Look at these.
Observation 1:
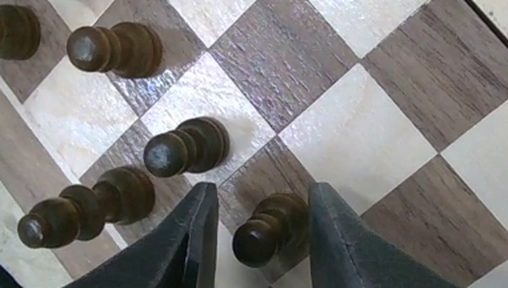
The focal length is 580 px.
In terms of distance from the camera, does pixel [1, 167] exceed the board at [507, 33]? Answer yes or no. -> Yes
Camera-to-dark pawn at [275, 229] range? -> Depth: 144 mm.
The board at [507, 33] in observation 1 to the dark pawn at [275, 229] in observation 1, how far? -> ~73 mm
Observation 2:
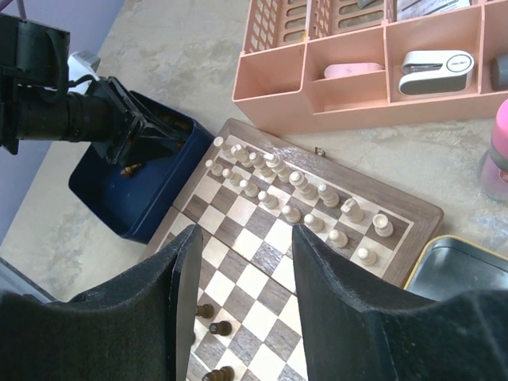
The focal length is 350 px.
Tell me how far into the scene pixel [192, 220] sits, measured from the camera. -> Maybe 440 mm.
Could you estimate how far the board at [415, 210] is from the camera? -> It's 327 mm away.
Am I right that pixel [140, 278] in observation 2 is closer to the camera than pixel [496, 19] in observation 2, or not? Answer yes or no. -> Yes
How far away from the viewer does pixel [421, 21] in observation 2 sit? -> 325 mm, roughly.
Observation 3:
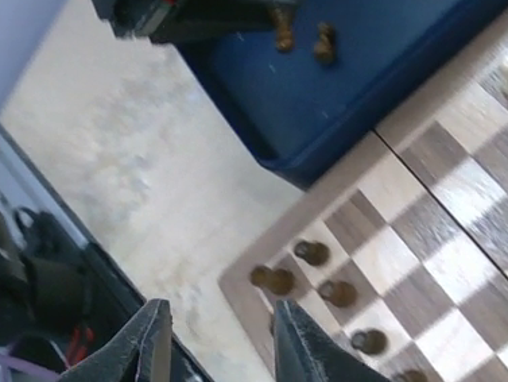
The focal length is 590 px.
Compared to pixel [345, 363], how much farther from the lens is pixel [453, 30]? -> Pixel [453, 30] is farther by 241 mm.
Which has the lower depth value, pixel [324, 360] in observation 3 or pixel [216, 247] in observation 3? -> That would be pixel [324, 360] in observation 3.
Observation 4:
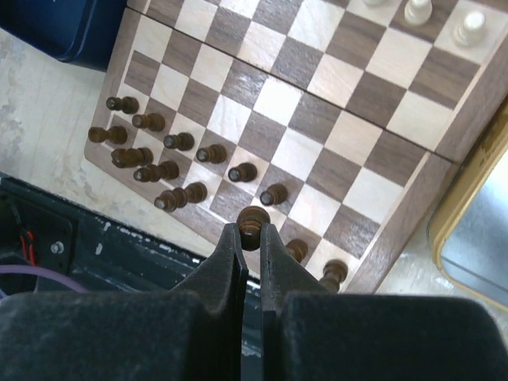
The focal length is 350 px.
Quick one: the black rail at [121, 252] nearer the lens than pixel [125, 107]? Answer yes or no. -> No
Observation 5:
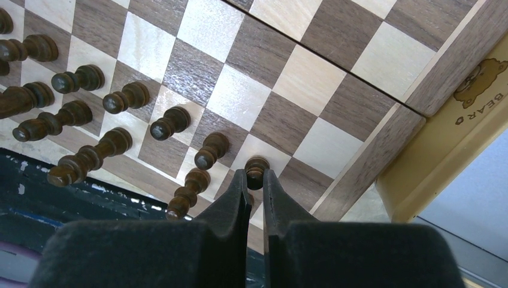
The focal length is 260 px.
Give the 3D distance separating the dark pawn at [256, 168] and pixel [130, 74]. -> ~96 mm
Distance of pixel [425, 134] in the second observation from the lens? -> 372 mm, roughly.
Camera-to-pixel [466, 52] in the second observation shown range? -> Close to 336 mm.
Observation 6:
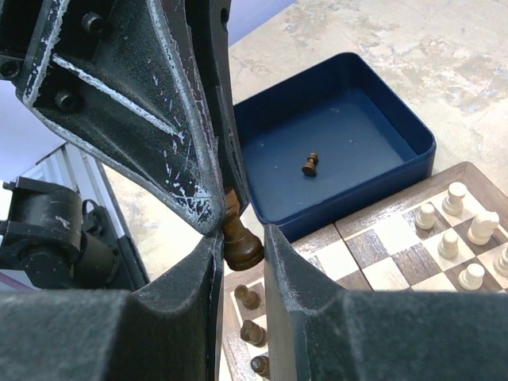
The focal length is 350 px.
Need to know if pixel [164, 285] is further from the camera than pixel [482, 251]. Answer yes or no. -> No
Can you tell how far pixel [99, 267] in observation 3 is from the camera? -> It's about 489 mm away.
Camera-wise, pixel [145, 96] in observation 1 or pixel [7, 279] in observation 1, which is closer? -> Pixel [145, 96] in observation 1 sits closer.
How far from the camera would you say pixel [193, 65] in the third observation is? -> It's 443 mm away.
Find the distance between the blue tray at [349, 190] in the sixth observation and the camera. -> Somewhere near 319 mm.
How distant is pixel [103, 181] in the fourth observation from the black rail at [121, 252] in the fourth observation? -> approx 77 mm
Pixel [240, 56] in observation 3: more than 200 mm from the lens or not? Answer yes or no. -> Yes
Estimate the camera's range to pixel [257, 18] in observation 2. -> Maybe 445 mm.
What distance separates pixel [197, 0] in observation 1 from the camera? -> The depth is 160 mm.
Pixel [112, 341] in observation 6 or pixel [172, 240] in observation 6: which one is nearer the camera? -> Pixel [112, 341] in observation 6 sits closer.
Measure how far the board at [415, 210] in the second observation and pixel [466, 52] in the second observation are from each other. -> Estimated: 162 mm.
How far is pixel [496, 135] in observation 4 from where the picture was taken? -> It's about 205 mm away.
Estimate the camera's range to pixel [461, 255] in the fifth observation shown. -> The camera is 172 mm from pixel [461, 255] in the fifth observation shown.
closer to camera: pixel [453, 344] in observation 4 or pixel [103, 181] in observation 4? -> Pixel [453, 344] in observation 4 is the nearer one.
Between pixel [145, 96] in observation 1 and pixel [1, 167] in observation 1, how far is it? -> I'd say 60 mm.
